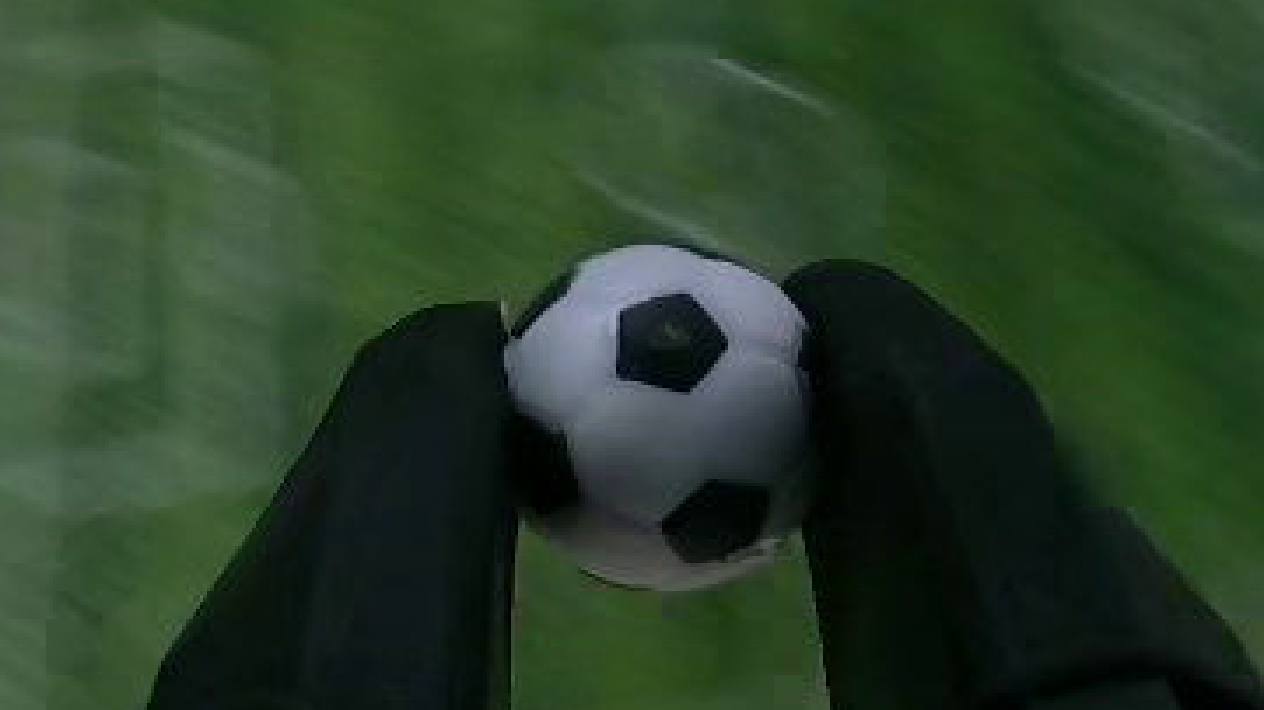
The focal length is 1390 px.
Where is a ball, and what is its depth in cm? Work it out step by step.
Pixel: (660, 417)
Endpoints: (658, 243), (658, 589)
Size in pixels = 589 - 243 = 346 px
Physical size: about 2.2 cm
Depth = focal length * physical size / size in pixels = 1390 * 2.2 / 346 = 8.8 cm
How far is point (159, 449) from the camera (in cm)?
18.0
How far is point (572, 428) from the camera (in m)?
0.084
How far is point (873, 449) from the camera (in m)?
0.077
